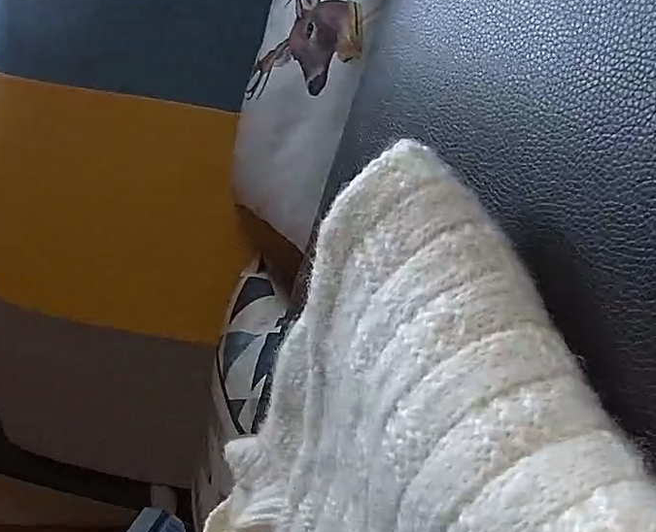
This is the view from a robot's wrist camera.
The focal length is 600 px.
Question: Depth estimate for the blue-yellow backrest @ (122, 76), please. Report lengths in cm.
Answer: Approximately 76.0 cm.

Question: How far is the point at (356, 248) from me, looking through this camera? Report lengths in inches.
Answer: 6.7 in or so.

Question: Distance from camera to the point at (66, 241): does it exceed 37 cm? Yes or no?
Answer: Yes.

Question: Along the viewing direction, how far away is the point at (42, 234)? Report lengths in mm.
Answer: Looks like 866 mm.

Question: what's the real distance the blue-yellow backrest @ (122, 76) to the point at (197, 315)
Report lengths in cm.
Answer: Around 39.6 cm.

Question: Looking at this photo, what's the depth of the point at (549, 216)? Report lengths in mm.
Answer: Around 150 mm.

